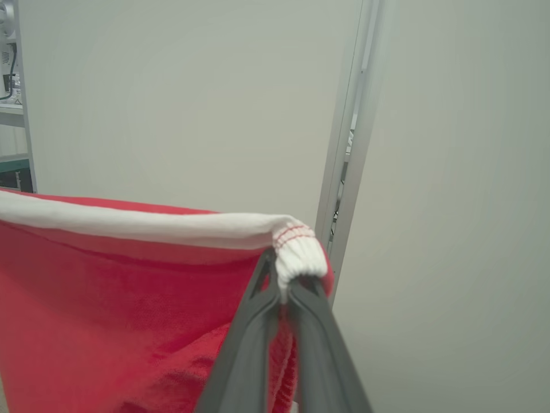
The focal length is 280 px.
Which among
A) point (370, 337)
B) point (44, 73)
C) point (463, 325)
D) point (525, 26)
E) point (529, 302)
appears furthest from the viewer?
point (44, 73)

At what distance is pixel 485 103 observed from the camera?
459 mm

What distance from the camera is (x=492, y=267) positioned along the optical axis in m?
0.48

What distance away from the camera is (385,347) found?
589mm

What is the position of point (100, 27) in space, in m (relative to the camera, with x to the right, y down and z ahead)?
(-0.436, -0.445, 0.729)

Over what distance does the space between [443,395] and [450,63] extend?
2.114 ft

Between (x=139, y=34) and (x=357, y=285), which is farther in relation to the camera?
(x=139, y=34)

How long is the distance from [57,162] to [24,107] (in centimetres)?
18.7

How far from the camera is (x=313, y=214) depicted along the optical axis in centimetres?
60.4

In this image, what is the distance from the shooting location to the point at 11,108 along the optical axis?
0.89m

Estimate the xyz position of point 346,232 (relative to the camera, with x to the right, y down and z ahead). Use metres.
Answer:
(0.151, 0.055, 0.588)

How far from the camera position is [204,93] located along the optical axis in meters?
0.65

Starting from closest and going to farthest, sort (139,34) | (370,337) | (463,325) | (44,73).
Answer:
(463,325) < (370,337) < (139,34) < (44,73)

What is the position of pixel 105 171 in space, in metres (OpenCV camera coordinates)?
(-0.482, -0.098, 0.814)

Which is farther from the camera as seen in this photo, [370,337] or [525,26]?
[370,337]

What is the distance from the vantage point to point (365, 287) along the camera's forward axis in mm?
589

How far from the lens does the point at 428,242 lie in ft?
1.72

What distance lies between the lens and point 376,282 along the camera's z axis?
578 mm

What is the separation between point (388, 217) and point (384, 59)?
284 millimetres

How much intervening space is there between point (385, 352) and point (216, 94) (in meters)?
0.68

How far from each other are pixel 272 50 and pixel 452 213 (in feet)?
1.52

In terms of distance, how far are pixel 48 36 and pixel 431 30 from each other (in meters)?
0.96

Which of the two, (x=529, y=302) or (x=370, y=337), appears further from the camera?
(x=370, y=337)
